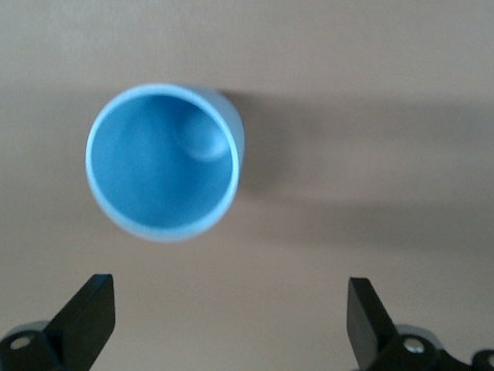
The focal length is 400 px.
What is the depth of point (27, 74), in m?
0.305
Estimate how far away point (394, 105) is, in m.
0.291
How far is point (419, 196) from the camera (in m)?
0.304
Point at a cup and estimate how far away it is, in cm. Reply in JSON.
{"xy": [163, 161], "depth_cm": 27.7}
